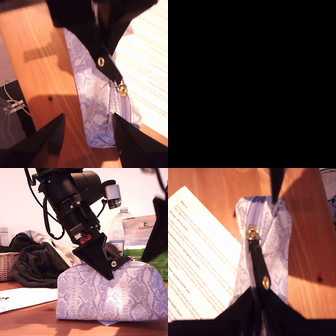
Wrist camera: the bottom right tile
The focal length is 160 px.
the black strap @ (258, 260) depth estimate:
10.6 cm
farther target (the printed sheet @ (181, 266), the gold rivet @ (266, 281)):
the printed sheet
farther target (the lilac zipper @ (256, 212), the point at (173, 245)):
the point at (173, 245)
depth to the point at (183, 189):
23.7 cm
